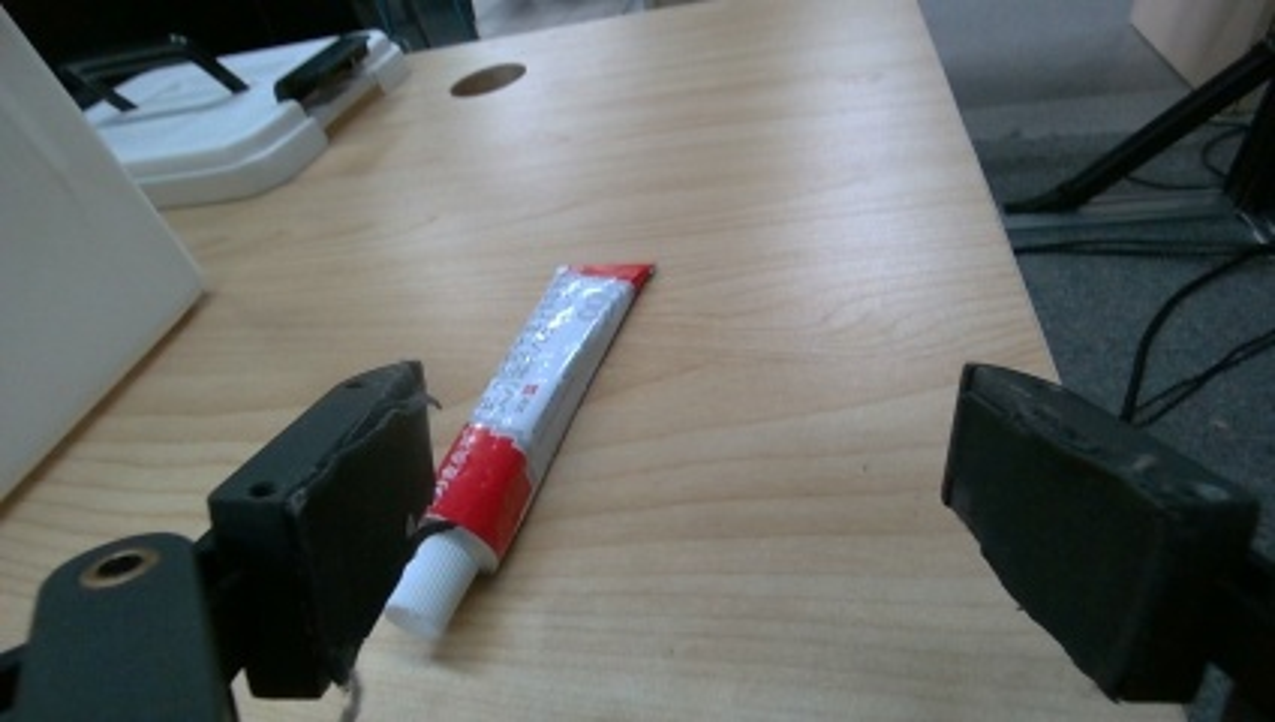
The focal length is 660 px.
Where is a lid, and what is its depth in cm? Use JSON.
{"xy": [227, 127], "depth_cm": 35.3}
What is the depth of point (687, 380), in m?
0.18
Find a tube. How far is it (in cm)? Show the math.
Pixel: (536, 407)
Opposite edges: (470, 418), (551, 459)
Apparent size = √((551 - 470)² + (459 - 418)²) = 91 px
True size ≈ 2.2 cm
Distance = focal length · true size / apparent size = 660 · 2.2 / 91 = 16.0 cm
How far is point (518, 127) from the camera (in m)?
0.34
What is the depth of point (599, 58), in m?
0.39
